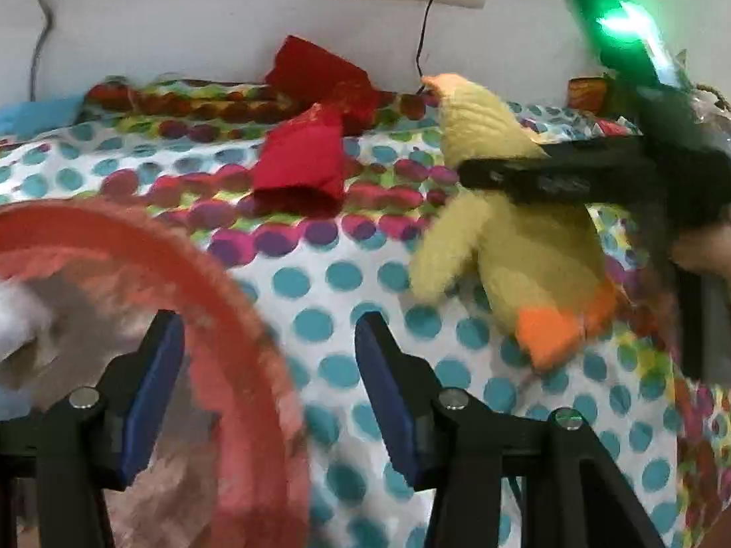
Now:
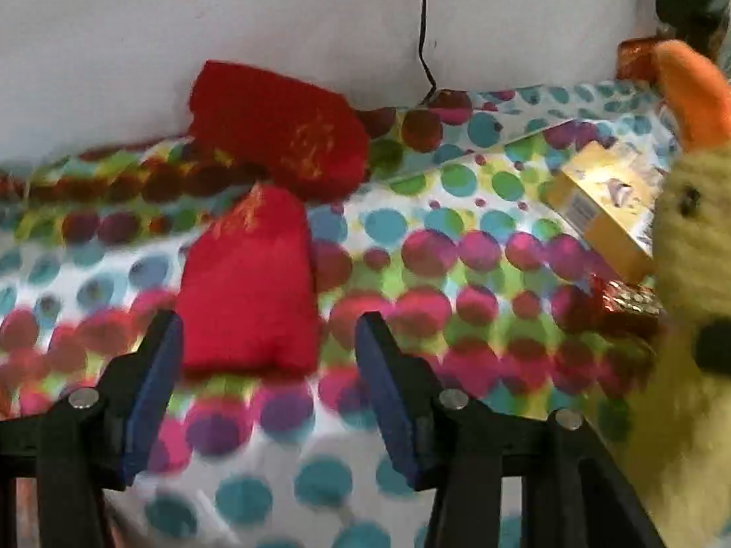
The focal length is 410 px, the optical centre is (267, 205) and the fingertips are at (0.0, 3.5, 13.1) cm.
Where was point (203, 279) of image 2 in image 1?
[275, 149]
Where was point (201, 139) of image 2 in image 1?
[272, 85]
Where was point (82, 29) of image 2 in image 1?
out of view
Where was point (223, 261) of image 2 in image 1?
[292, 136]
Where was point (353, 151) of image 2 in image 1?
[369, 104]
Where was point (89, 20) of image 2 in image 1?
out of view
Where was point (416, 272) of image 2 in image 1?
[401, 177]
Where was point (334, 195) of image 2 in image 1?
[355, 129]
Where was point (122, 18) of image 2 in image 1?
out of view
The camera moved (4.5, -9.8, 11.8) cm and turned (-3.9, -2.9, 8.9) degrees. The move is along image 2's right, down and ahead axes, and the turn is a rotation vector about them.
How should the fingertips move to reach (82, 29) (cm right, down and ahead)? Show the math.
Same point in image 1: out of view, so can't triangulate
Depth by eye ≈ 20.2 cm
Right of the camera ≈ -10.6 cm
Down from the camera ≈ -10.1 cm
From the fingertips = (right, down, depth) - fingertips = (-10.6, -10.1, 20.2) - (0.0, 3.5, 13.1) = (-10.6, -13.6, 7.1) cm
Would closing now pinch that exact spot? no
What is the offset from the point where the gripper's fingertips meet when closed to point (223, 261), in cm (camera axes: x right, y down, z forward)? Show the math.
Same point in image 1: (292, 136)
Lens distortion: small
Without the rotation = (292, 136) rotated by (3.9, 2.9, -8.9) degrees = (300, 102)
Parallax in y = 102 - 261 = -159 px
Pixels from centre = 102 - 205 = -103 px
Depth = (focal length · move down - pixels from centre · move ahead) / parallax = (410 · (-9.8) - (-103) · 11.8) / (-159) = (-4018 - (-1215.4)) / (-159) = -2802.6 / (-159) = 17.6 cm
Right of the camera = (x - centre x) · depth / focal length = (223 - 267) · 17.6 / 410 = -1.9 cm
Down from the camera = (y - centre y) · depth / focal length = (261 - 205) · 17.6 / 410 = 2.4 cm
From the fingertips = (right, down, depth) - fingertips = (-1.9, 2.4, 17.6) - (0.0, 3.5, 13.1) = (-1.9, -1.1, 4.5) cm
Would closing now pinch that exact spot? no
